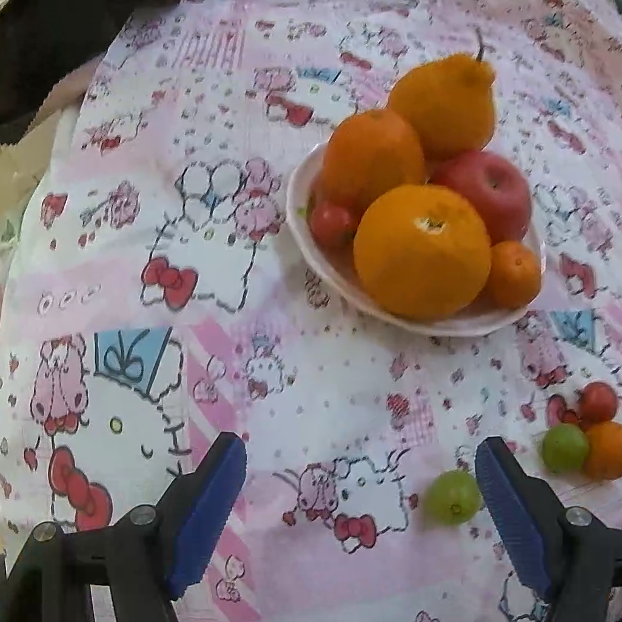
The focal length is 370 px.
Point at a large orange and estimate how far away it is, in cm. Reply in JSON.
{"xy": [422, 250], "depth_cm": 18.1}
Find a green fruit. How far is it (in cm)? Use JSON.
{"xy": [453, 499], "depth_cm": 18.0}
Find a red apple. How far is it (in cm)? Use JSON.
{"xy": [486, 179], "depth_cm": 22.7}
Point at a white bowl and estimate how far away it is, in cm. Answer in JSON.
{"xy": [479, 319], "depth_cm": 23.4}
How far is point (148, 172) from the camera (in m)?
0.244
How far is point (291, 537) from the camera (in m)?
0.176
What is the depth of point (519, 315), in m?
0.233
